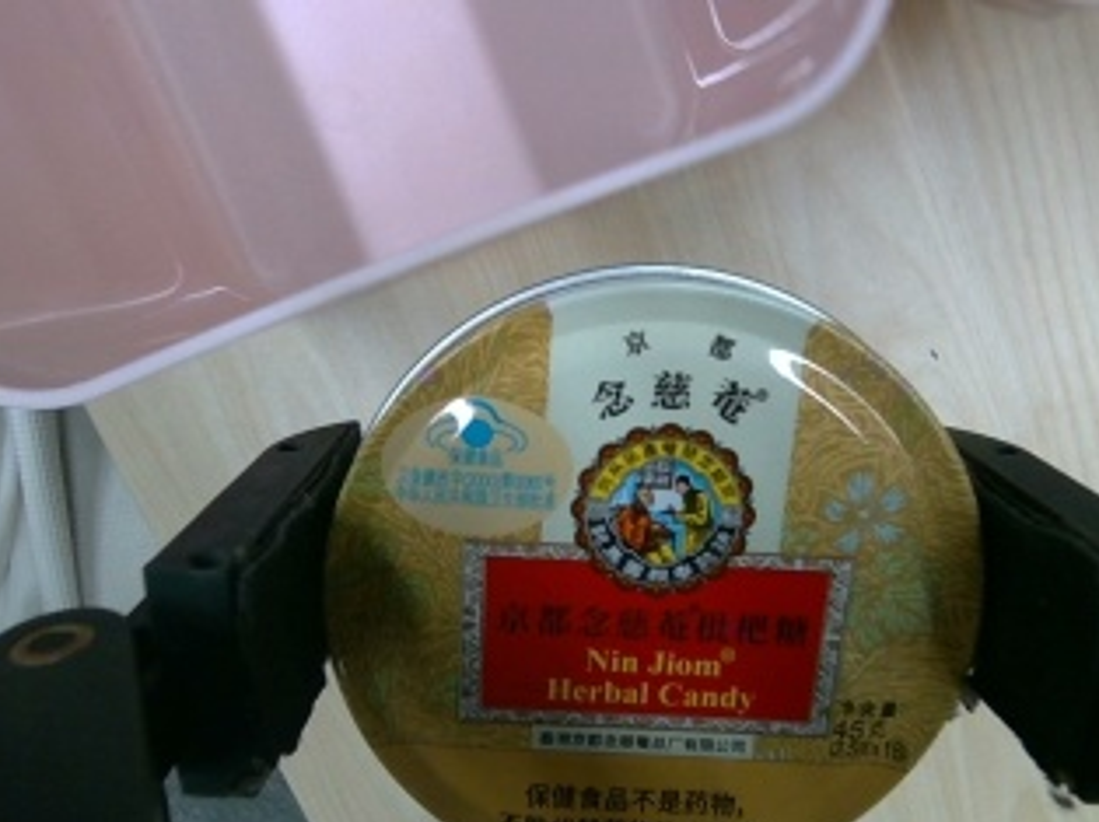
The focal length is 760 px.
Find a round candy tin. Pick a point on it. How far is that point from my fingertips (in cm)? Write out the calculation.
Where the fingertips would meet: pixel (625, 463), depth ≈ 11.2 cm
Round candy tin: pixel (652, 575), depth ≈ 7.0 cm
Ahead = object depth - fingertip depth = 7.0 - 11.2 = -4.2 cm
Right of the fingertips ≈ -0.1 cm
Down from the fingertips ≈ 0.8 cm
Total distance = √(ahead² + right² + down²) = √((-4.2)² + (-0.1)² + 0.8²) = 4.3 cm
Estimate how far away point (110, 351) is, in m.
0.24
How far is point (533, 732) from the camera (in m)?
0.07
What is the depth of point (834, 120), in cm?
22.9
